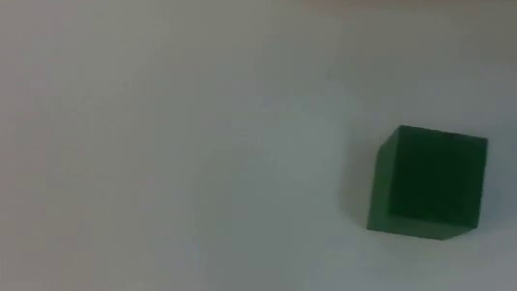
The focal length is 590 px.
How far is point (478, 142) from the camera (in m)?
0.318
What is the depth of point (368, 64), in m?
0.371
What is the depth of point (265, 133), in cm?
35.7
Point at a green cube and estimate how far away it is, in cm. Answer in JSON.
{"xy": [429, 171], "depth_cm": 31.2}
